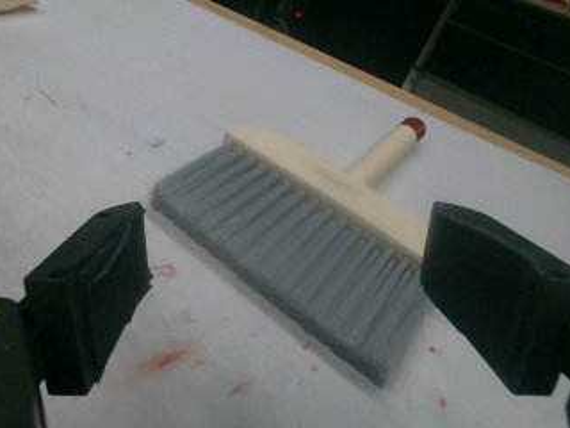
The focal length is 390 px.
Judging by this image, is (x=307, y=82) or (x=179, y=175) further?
(x=307, y=82)

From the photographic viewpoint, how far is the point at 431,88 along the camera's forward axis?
5.113 ft

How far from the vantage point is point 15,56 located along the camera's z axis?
11.09 inches

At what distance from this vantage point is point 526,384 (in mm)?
75

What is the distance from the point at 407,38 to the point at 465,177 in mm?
1413

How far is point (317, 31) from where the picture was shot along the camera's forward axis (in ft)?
5.785

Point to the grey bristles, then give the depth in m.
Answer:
[305, 254], 0.204 m

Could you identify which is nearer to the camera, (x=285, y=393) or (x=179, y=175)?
(x=285, y=393)

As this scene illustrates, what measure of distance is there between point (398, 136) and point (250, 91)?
134mm

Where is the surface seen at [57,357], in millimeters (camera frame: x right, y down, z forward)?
(-39, 25, 64)

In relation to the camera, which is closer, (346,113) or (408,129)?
(408,129)

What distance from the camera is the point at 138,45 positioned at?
355 mm

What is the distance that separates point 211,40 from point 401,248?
323mm

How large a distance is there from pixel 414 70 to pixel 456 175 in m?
1.373

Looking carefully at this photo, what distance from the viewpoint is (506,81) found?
1401 mm

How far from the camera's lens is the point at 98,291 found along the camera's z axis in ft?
0.224

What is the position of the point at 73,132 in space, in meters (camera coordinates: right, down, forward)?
(-0.134, -0.051, 0.234)

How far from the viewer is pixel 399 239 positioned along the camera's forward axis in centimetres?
21.5
